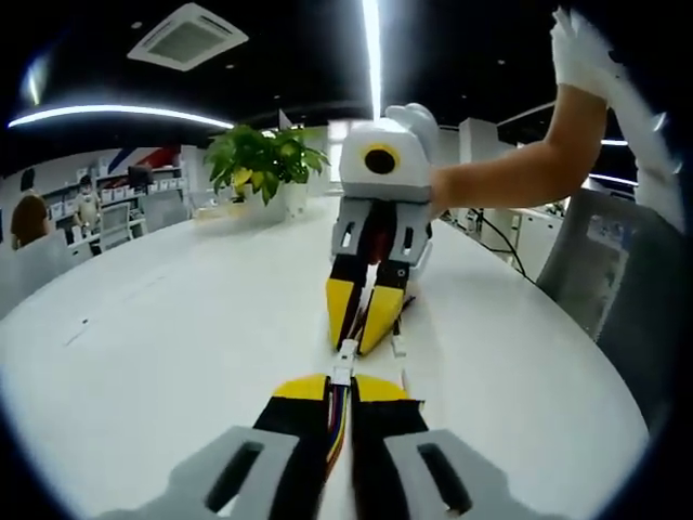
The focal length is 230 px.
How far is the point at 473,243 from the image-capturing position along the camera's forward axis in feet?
1.481

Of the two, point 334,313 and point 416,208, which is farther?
point 416,208

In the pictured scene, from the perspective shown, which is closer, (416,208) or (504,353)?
(504,353)

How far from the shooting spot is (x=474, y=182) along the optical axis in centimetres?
23.5

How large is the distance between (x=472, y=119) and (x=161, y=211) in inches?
234.33

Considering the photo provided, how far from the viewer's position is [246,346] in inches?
6.29

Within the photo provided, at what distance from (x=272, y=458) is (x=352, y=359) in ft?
0.325

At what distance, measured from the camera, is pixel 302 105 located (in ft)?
13.622

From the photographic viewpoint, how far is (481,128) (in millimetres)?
3803

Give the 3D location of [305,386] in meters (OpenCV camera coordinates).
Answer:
(-0.017, 0.052, 0.092)

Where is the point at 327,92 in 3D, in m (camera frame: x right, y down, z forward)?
(-0.314, -3.520, 3.549)

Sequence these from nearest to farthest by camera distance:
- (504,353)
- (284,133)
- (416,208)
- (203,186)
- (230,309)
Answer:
(504,353) → (416,208) → (230,309) → (284,133) → (203,186)

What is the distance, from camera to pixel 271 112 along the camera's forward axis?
4.257 metres

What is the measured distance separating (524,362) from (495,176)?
22.0 centimetres

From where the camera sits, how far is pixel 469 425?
9.0 cm

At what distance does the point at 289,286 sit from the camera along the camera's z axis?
10.27 inches

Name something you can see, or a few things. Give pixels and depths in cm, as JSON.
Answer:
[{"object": "white table", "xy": [162, 325], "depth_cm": 17.0}]

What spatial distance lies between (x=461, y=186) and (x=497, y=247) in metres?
3.946
